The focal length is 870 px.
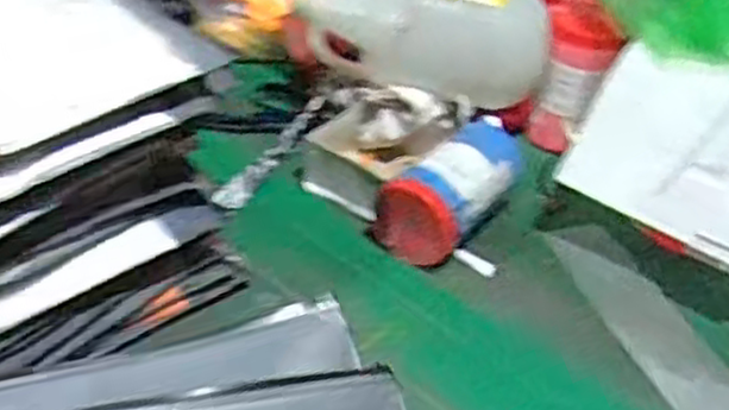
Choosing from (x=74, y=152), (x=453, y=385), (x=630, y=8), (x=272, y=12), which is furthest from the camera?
(x=272, y=12)

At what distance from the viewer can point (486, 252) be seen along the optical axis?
3.097ft

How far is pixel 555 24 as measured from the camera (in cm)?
105.2

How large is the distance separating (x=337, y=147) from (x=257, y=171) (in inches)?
3.99

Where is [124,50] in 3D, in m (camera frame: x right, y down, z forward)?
(-0.204, -0.131, 0.743)

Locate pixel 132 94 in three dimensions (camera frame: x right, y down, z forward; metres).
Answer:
(-0.188, -0.089, 0.708)

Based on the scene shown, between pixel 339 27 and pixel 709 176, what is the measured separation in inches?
17.07

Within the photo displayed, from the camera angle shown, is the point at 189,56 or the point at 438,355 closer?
the point at 189,56

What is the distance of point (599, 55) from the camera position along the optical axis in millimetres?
982

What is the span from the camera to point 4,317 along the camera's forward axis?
2.330ft

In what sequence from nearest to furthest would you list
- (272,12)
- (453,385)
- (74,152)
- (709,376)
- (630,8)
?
(74,152)
(453,385)
(709,376)
(630,8)
(272,12)

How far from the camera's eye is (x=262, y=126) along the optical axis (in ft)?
3.52

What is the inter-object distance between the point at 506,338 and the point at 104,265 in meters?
0.39

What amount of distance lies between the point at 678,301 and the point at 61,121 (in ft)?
2.08

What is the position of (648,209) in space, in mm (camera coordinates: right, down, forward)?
(297, 5, 926)

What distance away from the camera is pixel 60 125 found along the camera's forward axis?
677 mm

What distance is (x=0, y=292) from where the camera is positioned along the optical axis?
0.71 meters

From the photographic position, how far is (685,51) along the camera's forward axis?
914 mm

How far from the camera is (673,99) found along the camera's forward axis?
2.948 ft

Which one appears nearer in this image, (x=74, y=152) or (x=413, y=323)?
(x=74, y=152)

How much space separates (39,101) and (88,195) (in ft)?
0.28

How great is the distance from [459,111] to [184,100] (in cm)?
36.8
